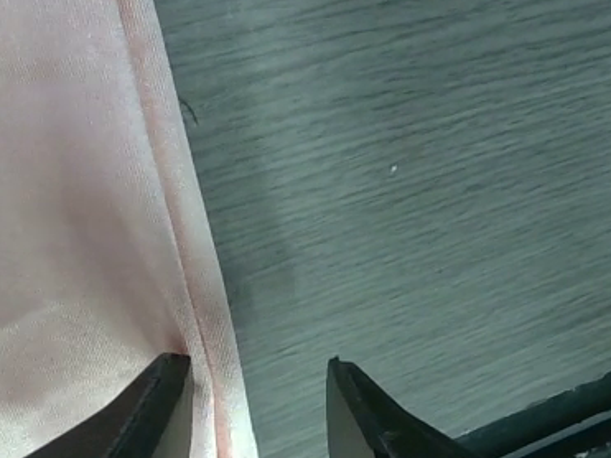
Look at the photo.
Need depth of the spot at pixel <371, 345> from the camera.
19.2 cm or so.

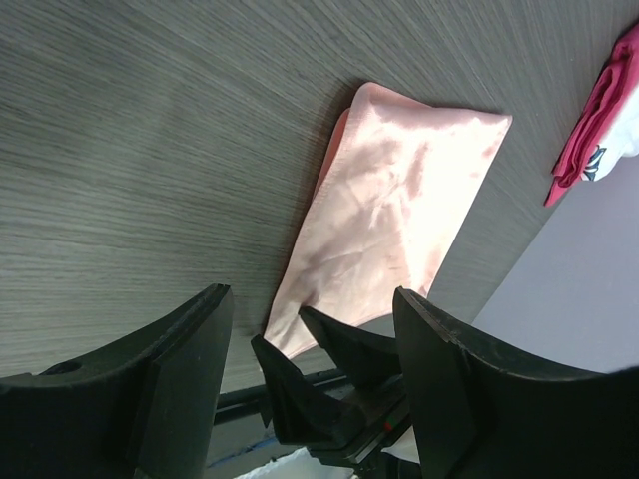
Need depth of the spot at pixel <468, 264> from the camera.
60.0 cm or so.

